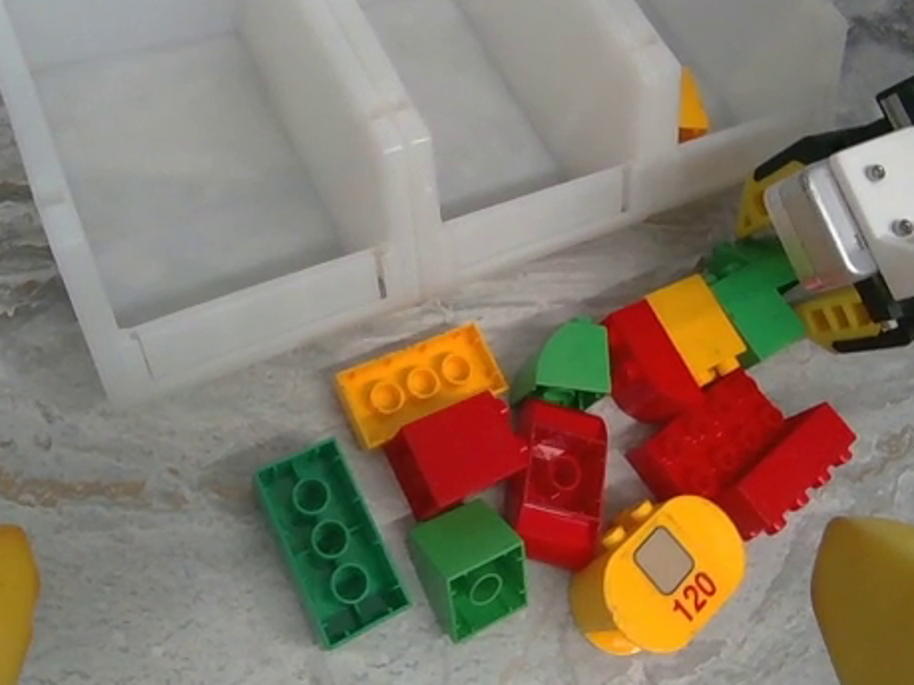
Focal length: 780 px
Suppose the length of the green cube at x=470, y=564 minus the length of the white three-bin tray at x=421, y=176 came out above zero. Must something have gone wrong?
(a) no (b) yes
b
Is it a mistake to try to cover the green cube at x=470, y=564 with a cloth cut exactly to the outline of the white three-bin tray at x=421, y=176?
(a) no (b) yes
a
